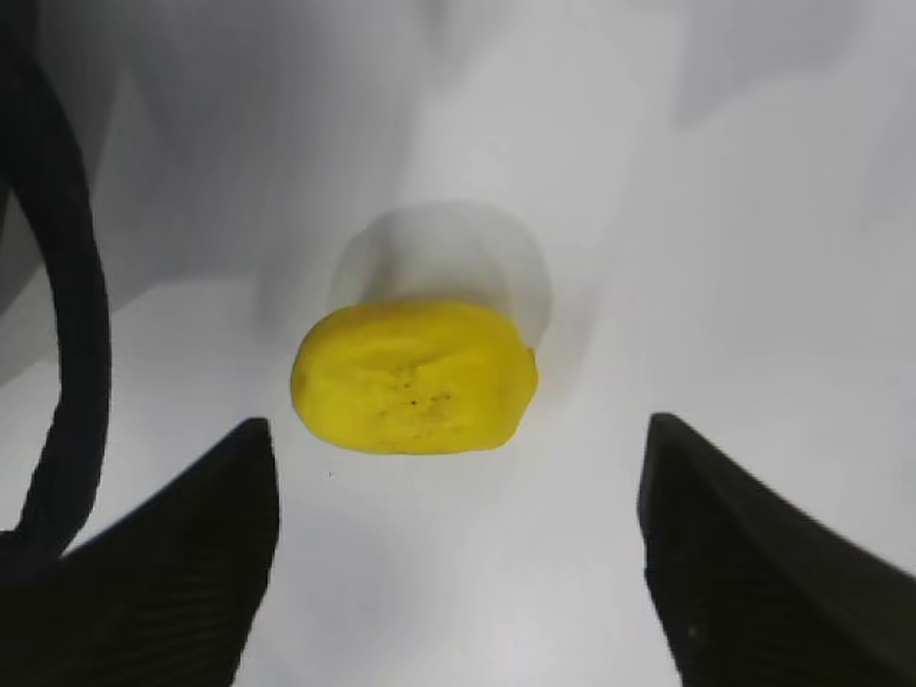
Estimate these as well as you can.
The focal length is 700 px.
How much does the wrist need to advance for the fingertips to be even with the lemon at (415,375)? About 60 millimetres.
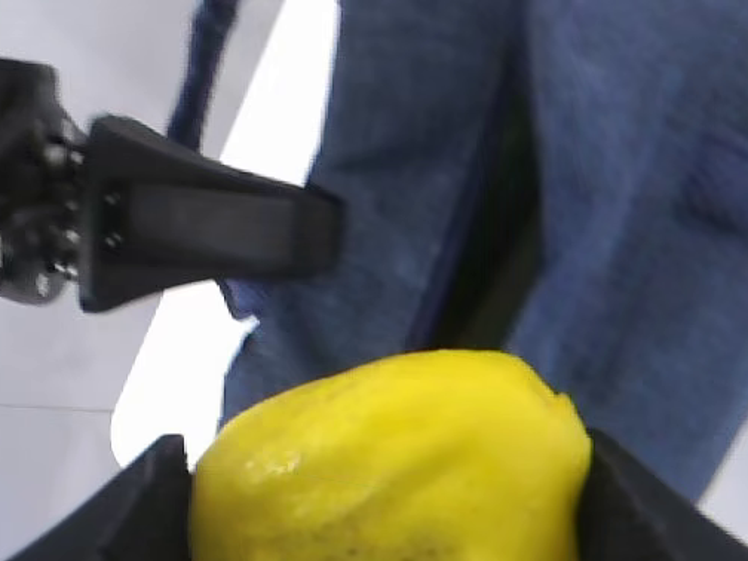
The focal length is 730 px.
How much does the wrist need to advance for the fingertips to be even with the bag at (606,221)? About 68 millimetres.
